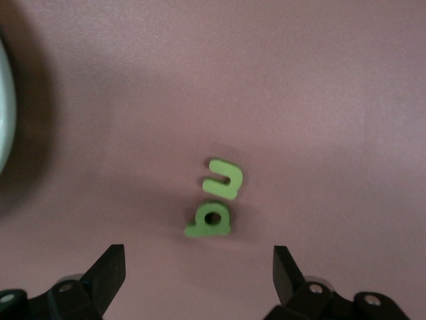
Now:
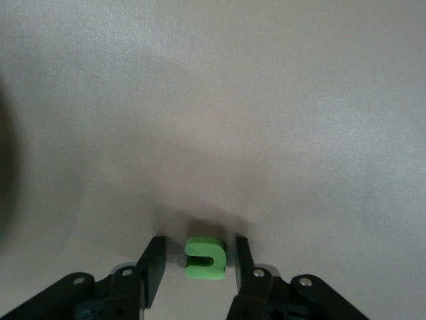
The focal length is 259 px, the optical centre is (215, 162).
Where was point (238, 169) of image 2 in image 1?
[246, 76]
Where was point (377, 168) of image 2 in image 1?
[374, 59]
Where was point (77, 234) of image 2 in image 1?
[110, 154]
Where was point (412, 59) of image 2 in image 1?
out of view
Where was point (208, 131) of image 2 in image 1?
[216, 42]
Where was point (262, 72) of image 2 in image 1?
out of view
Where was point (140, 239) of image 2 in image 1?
[165, 153]
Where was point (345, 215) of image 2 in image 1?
[349, 109]
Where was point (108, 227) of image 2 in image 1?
[136, 144]
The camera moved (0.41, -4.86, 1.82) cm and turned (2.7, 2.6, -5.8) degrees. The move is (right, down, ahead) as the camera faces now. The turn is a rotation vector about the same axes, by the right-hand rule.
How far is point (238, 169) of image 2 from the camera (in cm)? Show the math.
Match in image 1: (246, 76)
Lens distortion: small
With the camera's turn undone = (246, 76) rotated by (-2.7, -2.6, 5.8) degrees = (242, 93)
Parallax in y = 93 - 169 = -76 px
Pixels from centre = 93 - 162 = -69 px
Depth = (focal length * move down - pixels from centre * move ahead) / parallax = (259 * (-4.86) - (-69) * 1.82) / (-76) = (-1258.74 - (-125.58)) / (-76) = -1133.16 / (-76) = 14.9 cm
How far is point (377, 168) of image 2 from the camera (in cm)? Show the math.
Match in image 1: (374, 59)
Lens distortion: small
With the camera's turn undone = (374, 59) rotated by (-2.7, -2.6, 5.8) degrees = (364, 91)
Parallax in y = 91 - 168 = -77 px
Pixels from centre = 91 - 162 = -71 px
Depth = (focal length * move down - pixels from centre * move ahead) / parallax = (259 * (-4.86) - (-71) * 1.82) / (-77) = (-1258.74 - (-129.22)) / (-77) = -1129.52 / (-77) = 14.7 cm
